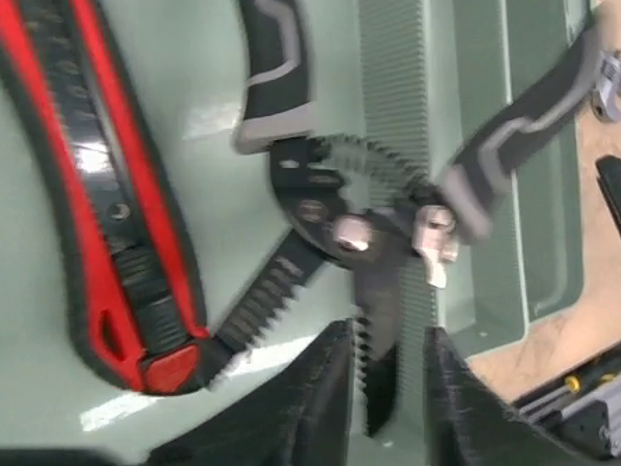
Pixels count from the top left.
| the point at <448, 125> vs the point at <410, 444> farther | the point at <448, 125> |
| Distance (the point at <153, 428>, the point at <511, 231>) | 214 mm |
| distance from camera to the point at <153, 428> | 210 mm |
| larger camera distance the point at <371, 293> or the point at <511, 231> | the point at <511, 231> |
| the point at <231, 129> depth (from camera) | 216 mm |
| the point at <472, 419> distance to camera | 84 mm |
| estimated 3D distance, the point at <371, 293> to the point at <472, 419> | 86 mm |
